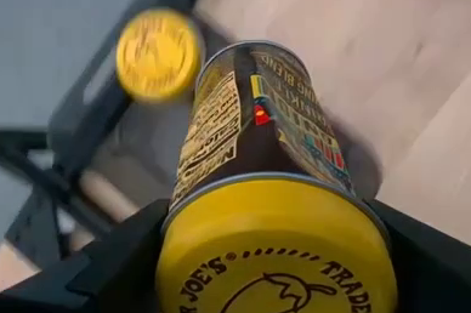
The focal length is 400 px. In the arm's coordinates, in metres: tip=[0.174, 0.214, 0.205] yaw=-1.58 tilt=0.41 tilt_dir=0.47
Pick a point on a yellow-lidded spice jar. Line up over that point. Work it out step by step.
Yellow-lidded spice jar: pixel (256, 138)
Spot straight below the gripper: (266, 222)
Gap right in the picture ≈ 0.001 m
Gap up in the picture ≈ 0.022 m
Picture right, in the arm's axes = (cos(yaw), sin(yaw)) = (cos(-1.58), sin(-1.58)) = (-0.009, -1.000)
Picture up, in the arm's axes = (-sin(yaw), cos(yaw)) = (1.000, -0.009)
Move = gap right × picture right + gap up × picture up = 0.001 × (-0.009, -1.000) + 0.022 × (1.000, -0.009) = (0.022, -0.001) m
Target = tip + move = (0.174, 0.214) + (0.022, -0.001) = (0.196, 0.213) m
Distance to move = √(0.022² + (-0.001)²) = 0.022 m
Lined up before moving (within 0.02 m)? 0.022 ≥ 0.02, so no
